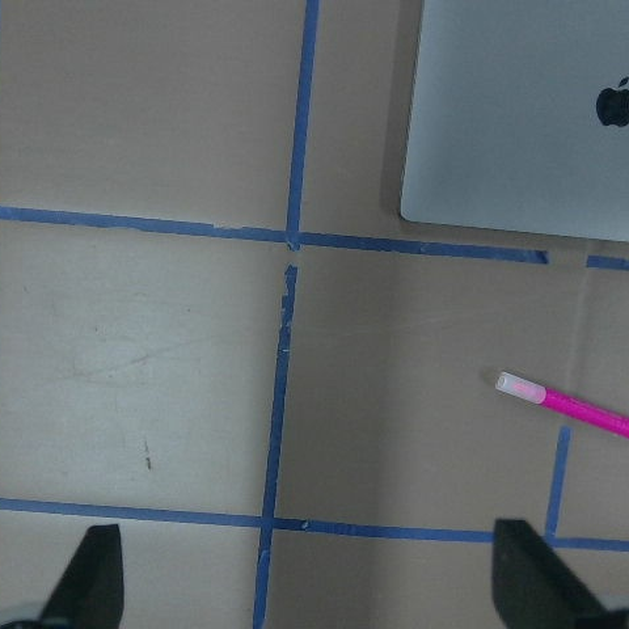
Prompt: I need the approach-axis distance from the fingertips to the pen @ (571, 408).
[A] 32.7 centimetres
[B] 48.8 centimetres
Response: [A] 32.7 centimetres

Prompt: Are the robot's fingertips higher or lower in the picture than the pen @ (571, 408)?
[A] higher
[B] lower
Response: [B] lower

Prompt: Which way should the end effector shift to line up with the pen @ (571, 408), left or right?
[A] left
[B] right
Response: [B] right

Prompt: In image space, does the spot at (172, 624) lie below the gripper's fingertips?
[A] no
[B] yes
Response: [B] yes

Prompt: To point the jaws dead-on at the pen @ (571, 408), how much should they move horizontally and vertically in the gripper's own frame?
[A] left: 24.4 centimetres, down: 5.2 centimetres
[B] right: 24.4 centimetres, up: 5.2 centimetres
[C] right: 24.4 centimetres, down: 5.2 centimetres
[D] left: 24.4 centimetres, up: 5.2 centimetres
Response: [C] right: 24.4 centimetres, down: 5.2 centimetres

